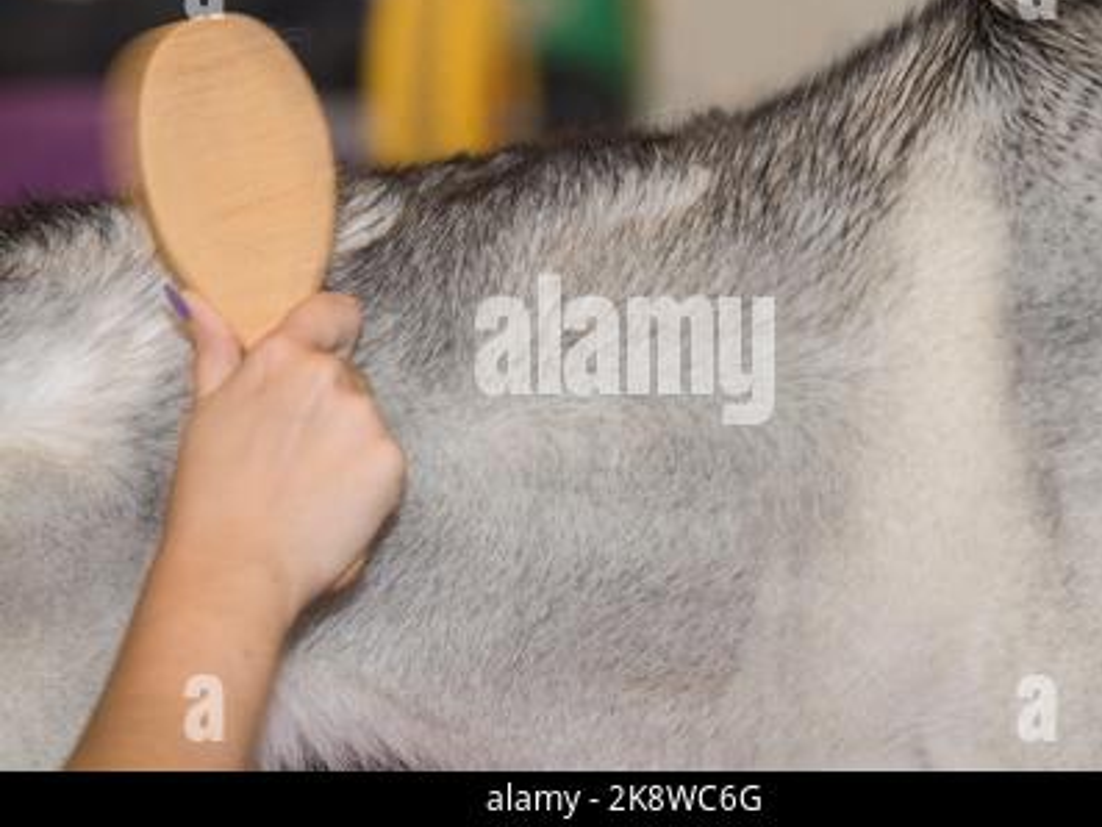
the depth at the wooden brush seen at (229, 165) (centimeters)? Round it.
The wooden brush seen at (229, 165) sits about 91 centimeters away.

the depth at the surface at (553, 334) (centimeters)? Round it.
The surface at (553, 334) sits about 94 centimeters away.

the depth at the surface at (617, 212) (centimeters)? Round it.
The surface at (617, 212) sits about 96 centimeters away.

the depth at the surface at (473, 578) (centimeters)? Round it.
The surface at (473, 578) sits about 94 centimeters away.

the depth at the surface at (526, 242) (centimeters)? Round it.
The surface at (526, 242) sits about 96 centimeters away.

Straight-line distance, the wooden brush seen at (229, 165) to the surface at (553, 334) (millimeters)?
Around 137 millimeters.

